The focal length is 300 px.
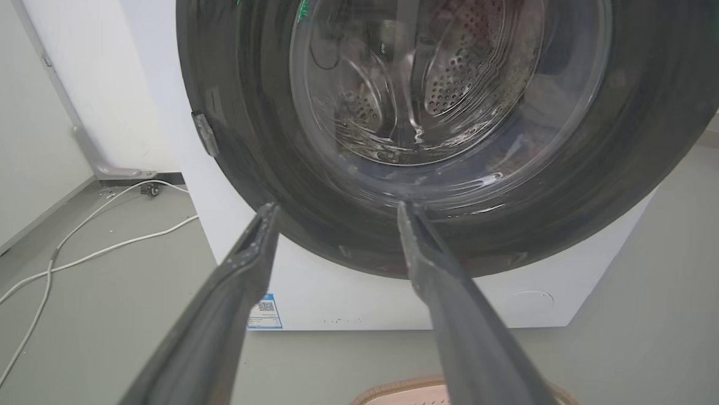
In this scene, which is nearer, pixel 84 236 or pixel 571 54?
pixel 571 54

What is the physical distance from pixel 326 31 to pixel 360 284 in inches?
14.89

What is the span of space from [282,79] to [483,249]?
31.6cm

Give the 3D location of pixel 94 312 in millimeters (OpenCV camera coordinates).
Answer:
(-596, 247, 641)

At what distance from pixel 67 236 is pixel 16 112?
364 mm

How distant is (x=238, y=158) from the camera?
12.91 inches

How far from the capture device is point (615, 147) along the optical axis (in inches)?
12.45

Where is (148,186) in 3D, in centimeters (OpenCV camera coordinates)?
(-73.1, -5.6, 100.1)

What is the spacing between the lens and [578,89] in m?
0.302

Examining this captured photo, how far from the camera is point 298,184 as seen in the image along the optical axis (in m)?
0.362

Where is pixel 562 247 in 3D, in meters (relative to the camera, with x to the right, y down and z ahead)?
(0.250, 0.055, 0.379)

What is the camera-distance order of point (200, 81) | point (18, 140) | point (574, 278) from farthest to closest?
point (18, 140) → point (574, 278) → point (200, 81)

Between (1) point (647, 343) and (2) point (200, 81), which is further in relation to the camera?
(1) point (647, 343)

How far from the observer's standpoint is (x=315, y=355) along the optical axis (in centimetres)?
57.7

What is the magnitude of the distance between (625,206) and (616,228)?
0.447ft

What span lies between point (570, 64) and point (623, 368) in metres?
0.564

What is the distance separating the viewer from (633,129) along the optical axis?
0.995 feet

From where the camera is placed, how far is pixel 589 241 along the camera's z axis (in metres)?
0.469

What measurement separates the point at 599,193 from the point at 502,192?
101mm

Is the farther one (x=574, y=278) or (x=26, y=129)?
(x=26, y=129)

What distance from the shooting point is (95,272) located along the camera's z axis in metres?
0.732

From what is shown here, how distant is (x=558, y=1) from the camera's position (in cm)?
26.8

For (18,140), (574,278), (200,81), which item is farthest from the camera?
(18,140)
